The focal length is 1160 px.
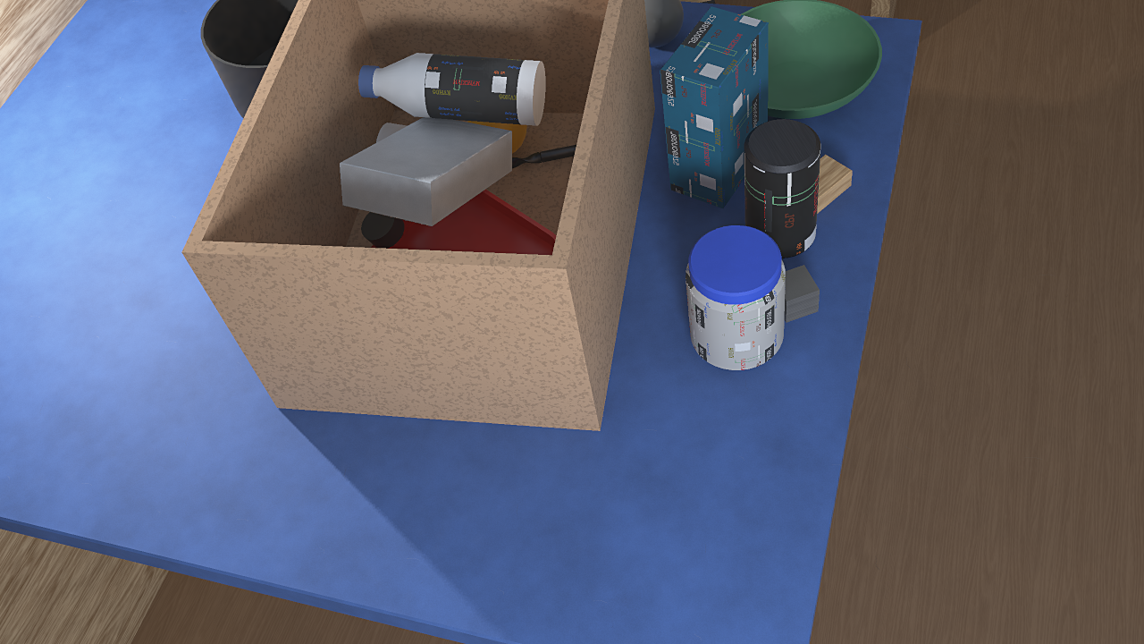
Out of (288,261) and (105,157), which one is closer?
(288,261)

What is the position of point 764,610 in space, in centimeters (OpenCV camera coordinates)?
(14.7, 22.0, 88.4)

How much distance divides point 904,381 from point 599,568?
1.106 metres

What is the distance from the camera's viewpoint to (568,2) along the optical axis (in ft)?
3.671

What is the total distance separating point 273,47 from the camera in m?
1.370

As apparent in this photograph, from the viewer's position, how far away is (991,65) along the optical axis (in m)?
2.303

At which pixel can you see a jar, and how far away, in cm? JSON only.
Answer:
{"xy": [736, 297], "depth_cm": 93.5}

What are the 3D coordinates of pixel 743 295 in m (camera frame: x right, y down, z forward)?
(0.138, -0.021, 0.933)

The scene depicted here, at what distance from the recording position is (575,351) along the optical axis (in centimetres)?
90.6

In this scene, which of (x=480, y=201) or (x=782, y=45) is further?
(x=782, y=45)

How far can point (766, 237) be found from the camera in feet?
3.162

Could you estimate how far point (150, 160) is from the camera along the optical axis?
4.220 ft

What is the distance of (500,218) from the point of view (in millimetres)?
1113

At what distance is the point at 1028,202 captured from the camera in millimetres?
2083

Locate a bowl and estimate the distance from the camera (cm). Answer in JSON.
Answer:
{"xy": [816, 56], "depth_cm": 123.9}

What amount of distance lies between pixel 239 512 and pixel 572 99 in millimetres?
540

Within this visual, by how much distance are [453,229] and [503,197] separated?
0.084 m

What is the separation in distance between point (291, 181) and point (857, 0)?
176.6 centimetres

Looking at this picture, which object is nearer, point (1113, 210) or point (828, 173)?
point (828, 173)
